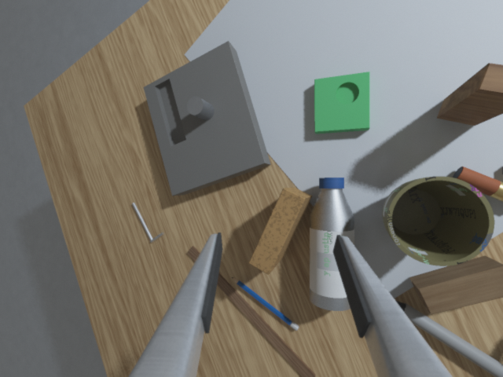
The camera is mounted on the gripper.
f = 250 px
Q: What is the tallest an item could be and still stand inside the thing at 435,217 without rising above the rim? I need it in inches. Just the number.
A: 3.1
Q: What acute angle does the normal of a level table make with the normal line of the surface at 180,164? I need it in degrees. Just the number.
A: 0
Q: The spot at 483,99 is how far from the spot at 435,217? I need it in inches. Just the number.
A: 5.3
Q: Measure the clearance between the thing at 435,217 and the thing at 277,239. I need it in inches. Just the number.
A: 3.1
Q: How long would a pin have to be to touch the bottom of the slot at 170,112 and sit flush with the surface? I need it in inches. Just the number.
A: 0.4
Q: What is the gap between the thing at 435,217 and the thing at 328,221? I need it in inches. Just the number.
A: 1.2
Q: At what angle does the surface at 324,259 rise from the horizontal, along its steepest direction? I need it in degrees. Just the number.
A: 14
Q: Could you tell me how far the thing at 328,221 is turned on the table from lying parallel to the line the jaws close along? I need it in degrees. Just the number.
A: 89
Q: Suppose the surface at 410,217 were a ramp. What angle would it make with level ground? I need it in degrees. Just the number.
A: 0
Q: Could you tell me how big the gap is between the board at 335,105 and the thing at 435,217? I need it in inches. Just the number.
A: 3.1
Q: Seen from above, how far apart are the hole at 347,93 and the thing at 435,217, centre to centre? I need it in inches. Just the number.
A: 6.5
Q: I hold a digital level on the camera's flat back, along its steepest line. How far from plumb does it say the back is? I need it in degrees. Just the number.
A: 71
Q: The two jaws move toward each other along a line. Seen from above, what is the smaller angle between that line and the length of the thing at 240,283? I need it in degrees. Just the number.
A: 30
